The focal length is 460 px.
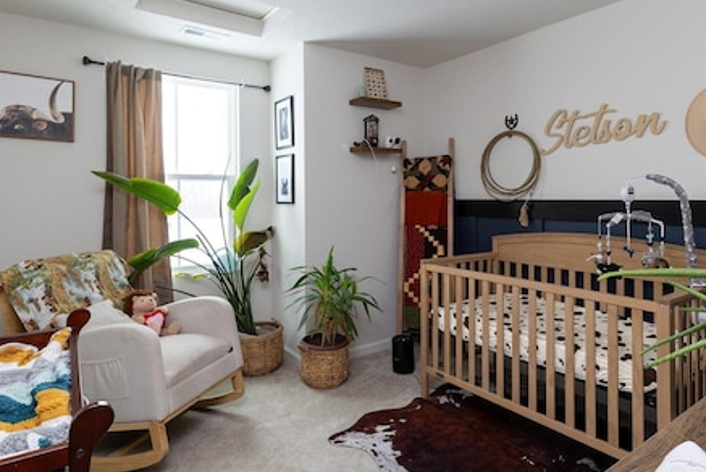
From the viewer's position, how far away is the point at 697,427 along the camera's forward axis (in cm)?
76

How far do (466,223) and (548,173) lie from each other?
785mm

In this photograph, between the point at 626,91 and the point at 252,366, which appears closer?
the point at 626,91

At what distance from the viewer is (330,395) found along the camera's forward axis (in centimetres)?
284

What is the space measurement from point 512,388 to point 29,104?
127 inches

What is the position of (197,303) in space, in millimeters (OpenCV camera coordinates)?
(-882, 388, 2685)

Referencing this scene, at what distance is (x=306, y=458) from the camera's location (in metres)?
2.13

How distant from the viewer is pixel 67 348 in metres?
1.51

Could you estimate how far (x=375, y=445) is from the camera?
2209 millimetres

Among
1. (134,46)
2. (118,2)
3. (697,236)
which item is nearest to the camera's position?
(697,236)

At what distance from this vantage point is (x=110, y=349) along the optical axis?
80.1 inches

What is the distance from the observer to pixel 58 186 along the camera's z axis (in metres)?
3.04

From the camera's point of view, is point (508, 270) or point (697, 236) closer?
point (697, 236)

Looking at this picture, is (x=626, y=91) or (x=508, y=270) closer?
(x=626, y=91)

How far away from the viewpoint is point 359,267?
11.7 ft

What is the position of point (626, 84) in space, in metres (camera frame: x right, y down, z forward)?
(1.54, -0.84, 2.54)

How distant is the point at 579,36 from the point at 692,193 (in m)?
1.16

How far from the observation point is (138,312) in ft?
8.72

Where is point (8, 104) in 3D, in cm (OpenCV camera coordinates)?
(-204, -78, 288)

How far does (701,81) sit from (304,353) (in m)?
2.65

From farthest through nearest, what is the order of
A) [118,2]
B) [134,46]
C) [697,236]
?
[134,46] → [118,2] → [697,236]

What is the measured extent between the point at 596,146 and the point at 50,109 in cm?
334

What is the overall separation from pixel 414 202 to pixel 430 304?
106 centimetres
